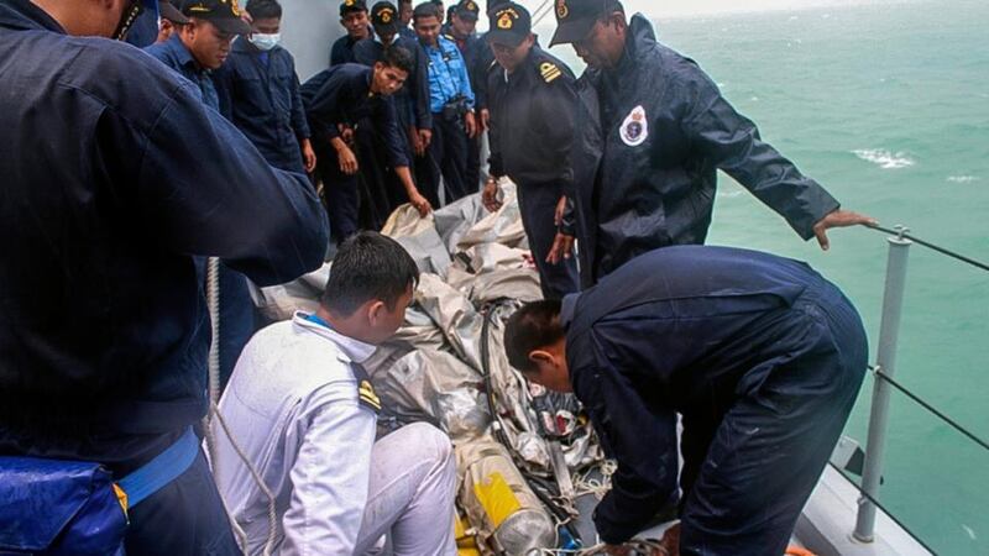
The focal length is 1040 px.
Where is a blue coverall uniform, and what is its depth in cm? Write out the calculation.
Location: (229, 278)
Edges: (177, 33), (229, 377)
Span in the image = √((229 − 177)² + (377 − 33)²) = 348 px
Actual span ≈ 130.6 cm
Depth = focal length × actual span / span in the image = 1040 × 130.6 / 348 = 390.3 cm
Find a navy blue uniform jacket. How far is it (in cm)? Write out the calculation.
Location: (675, 357)
Edges: (596, 523), (752, 251)
Span in the image = √((752 − 596)² + (523 − 251)²) = 314 px
Actual span ≈ 82.5 cm
Depth = focal length × actual span / span in the image = 1040 × 82.5 / 314 = 273.2 cm
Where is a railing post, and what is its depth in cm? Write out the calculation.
Location: (880, 384)
Edges: (863, 540), (900, 226)
Span in the image = √((900 − 863)² + (540 − 226)²) = 316 px
Actual span ≈ 91.7 cm
Depth = focal length × actual span / span in the image = 1040 × 91.7 / 316 = 301.8 cm
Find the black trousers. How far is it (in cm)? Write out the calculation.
Location: (545, 236)
Edges: (530, 184), (561, 298)
Span in the image = √((561 − 530)² + (298 − 184)²) = 118 px
Actual span ≈ 53.4 cm
Depth = focal length × actual span / span in the image = 1040 × 53.4 / 118 = 470.6 cm
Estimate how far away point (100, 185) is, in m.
1.923
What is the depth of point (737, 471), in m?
2.727
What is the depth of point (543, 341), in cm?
287.3
